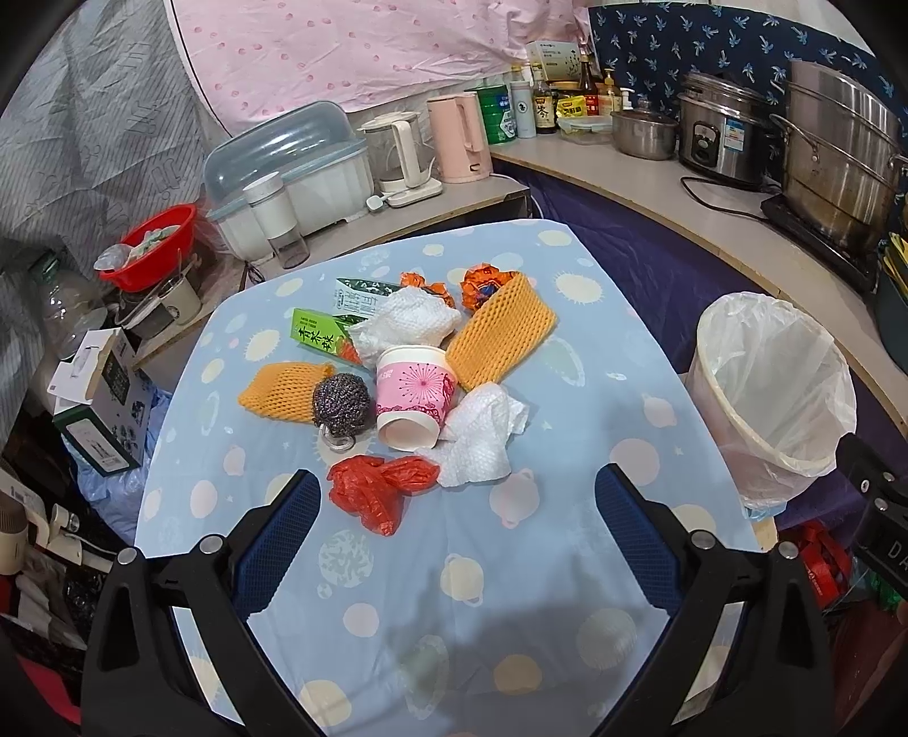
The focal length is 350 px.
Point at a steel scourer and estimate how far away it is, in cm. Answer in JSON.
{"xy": [342, 404], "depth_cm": 29.9}
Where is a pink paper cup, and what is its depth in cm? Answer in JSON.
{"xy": [413, 395], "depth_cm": 29.5}
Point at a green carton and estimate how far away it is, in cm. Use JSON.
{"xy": [318, 335], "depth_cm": 39.7}
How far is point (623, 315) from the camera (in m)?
0.38
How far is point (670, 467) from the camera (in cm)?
25.7
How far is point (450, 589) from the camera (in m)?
0.22
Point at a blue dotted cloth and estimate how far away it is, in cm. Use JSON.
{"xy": [539, 567], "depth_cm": 22.5}
